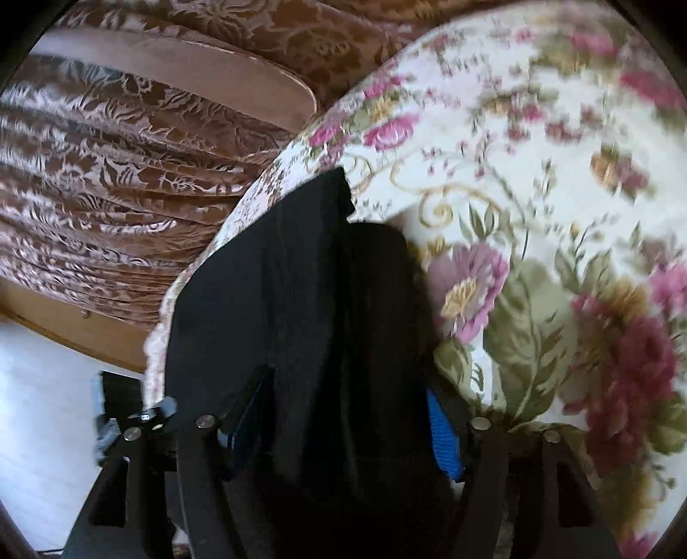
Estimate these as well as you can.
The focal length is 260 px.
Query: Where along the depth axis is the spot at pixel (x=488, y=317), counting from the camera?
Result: Roughly 108 millimeters
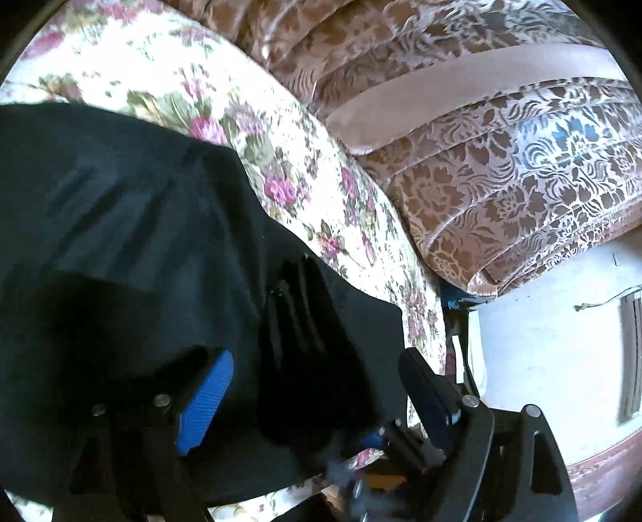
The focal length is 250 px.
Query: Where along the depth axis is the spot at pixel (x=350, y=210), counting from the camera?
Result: Roughly 436 millimeters
